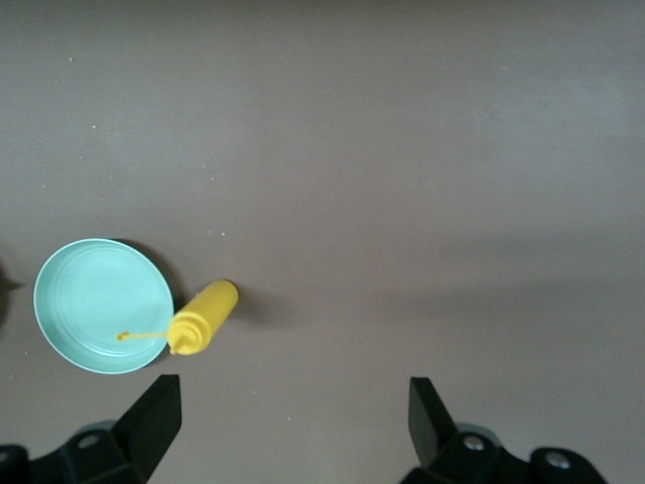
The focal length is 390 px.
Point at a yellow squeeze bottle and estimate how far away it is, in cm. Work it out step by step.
Pixel: (200, 318)
Edge pixels: (187, 304), (214, 331)
Size in the image = √((214 − 187)² + (331 − 304)²) = 38 px
Real size ≈ 4.3 cm
Depth = focal length × real size ÷ size in the image = 390 × 4.3 ÷ 38 = 44.1 cm
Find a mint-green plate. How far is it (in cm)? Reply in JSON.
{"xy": [99, 289], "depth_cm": 55.6}
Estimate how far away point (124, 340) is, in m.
0.567
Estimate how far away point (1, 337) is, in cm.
58.1
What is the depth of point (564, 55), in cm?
49.0
